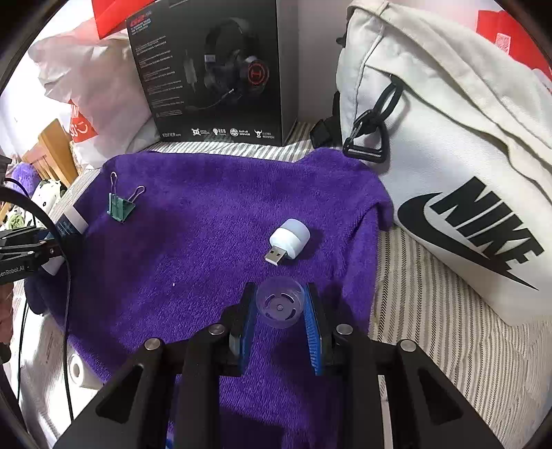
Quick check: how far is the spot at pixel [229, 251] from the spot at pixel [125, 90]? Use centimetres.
about 29.4 cm
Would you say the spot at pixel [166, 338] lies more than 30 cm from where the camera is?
nope
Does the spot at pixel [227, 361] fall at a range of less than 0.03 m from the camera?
nope
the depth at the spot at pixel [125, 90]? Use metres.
about 0.193 m
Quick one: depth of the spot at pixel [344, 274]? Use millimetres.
about 142 mm
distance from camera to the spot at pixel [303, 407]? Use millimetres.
about 96 mm
